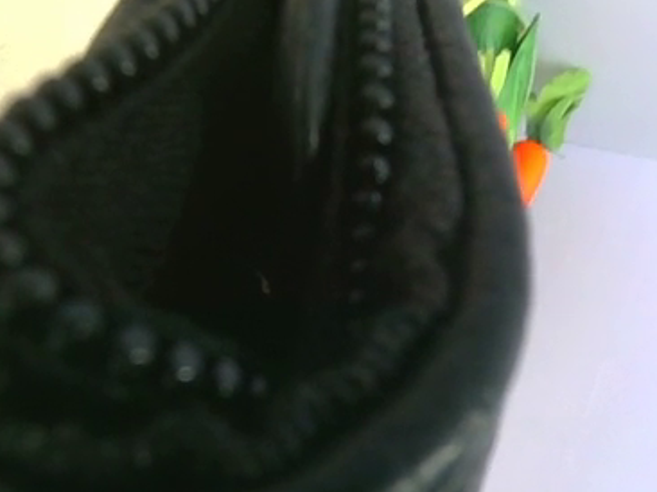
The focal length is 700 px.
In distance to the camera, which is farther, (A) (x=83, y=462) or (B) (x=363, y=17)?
(B) (x=363, y=17)

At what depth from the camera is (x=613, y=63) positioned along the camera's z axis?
2.372 feet

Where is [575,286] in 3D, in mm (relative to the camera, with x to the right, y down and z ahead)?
(307, 50, 855)

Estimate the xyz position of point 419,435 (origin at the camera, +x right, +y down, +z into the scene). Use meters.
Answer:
(0.008, 0.016, 0.058)

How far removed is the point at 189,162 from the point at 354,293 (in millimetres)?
26

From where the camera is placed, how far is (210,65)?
0.266ft

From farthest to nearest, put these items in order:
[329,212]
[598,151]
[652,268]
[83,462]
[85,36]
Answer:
[598,151]
[652,268]
[85,36]
[329,212]
[83,462]

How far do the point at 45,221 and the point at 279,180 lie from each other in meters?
0.031

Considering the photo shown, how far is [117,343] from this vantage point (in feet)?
0.190

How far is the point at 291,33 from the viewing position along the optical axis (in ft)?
0.276

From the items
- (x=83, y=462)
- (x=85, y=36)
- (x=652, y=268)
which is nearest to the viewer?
(x=83, y=462)

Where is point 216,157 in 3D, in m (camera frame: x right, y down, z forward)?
(-0.013, -0.010, 0.083)

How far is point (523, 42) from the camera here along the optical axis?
0.628 meters

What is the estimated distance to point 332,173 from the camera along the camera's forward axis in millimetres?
77

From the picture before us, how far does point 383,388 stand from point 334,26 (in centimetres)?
4.3

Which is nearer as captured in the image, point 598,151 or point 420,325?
point 420,325

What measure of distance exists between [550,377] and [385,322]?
82.4cm

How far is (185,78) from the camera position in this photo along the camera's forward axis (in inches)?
3.10

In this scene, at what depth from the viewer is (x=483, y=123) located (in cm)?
7.4

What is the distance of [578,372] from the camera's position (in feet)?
2.688
